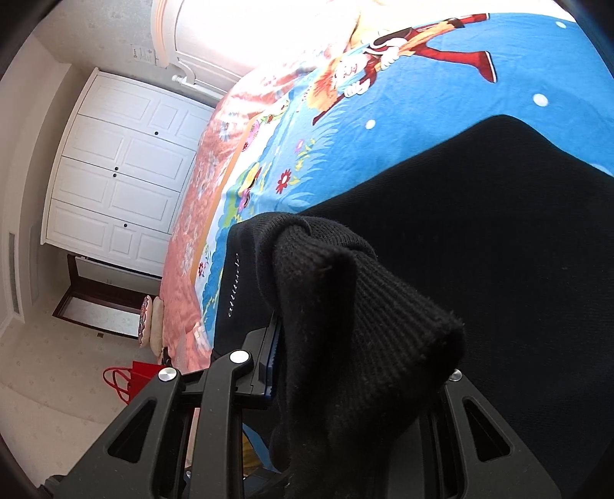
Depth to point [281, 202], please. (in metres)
Somewhere near 0.309 metres.
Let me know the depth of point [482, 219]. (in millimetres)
Point [482, 219] sits about 98 millimetres away.
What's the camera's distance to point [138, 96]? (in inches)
About 51.4 inches from the camera.
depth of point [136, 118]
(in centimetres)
I'd estimate 138.8 centimetres.
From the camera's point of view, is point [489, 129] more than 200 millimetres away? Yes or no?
no
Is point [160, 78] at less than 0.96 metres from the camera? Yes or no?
no
